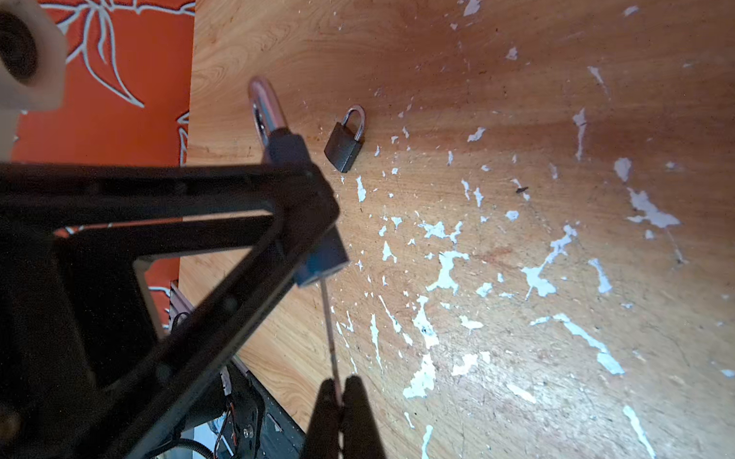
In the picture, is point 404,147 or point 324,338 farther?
point 324,338

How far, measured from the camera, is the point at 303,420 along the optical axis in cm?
33.0

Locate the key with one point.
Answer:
(330,330)

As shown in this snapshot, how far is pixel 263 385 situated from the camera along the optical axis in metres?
0.387

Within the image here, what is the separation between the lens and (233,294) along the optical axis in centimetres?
6.5

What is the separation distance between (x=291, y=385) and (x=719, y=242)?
13.12 inches

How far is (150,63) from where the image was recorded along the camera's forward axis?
0.568 meters

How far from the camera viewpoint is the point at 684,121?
0.141 metres

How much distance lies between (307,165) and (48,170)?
50 millimetres

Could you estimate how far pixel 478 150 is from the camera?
0.658ft

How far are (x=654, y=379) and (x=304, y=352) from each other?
262 mm

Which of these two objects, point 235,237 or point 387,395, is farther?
point 387,395

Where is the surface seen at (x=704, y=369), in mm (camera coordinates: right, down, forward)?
(131, 51, 142)

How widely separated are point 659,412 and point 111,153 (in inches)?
29.19

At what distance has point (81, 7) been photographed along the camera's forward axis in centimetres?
48.5

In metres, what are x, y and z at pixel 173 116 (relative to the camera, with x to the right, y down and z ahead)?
(-0.390, -0.213, 0.613)

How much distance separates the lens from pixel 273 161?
8.0 cm
